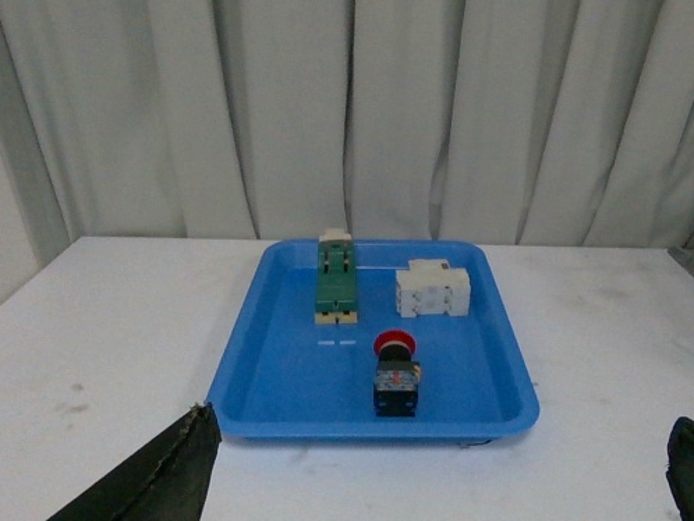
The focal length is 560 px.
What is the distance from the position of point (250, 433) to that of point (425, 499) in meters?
0.139

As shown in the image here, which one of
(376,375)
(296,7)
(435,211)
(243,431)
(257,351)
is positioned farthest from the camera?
(435,211)

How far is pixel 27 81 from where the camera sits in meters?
0.673

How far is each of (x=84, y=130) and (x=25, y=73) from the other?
3.19 inches

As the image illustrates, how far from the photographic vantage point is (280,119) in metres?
0.669

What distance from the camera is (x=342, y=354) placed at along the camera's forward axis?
545mm

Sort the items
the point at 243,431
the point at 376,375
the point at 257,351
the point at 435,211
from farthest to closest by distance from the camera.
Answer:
the point at 435,211 → the point at 257,351 → the point at 376,375 → the point at 243,431

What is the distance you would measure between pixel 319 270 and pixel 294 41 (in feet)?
0.824

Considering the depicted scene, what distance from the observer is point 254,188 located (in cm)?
72.5

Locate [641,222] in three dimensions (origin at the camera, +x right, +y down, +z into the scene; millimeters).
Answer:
(387, -51, 708)

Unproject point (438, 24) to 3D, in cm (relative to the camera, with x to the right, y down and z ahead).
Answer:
(9.8, -25.2, 60.3)

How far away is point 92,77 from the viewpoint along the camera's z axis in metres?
0.667

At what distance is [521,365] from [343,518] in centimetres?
20.3

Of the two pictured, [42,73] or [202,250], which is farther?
[202,250]

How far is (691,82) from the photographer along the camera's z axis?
61.3 centimetres

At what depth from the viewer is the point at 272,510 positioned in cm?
38.8

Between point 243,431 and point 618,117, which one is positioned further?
point 618,117

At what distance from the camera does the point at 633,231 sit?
0.717 meters

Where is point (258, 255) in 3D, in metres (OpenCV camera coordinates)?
(-0.115, -0.006, 0.742)

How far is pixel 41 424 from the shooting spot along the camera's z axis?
0.478 meters

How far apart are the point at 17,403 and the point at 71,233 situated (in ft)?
1.111

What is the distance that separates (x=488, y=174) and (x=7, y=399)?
1.829 feet

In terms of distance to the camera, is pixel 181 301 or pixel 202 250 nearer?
pixel 181 301
